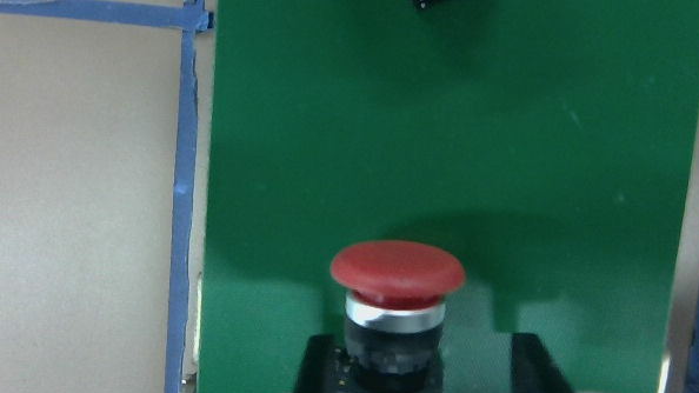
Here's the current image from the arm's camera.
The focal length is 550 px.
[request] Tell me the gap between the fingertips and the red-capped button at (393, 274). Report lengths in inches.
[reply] I'd put it at 1.3 in.
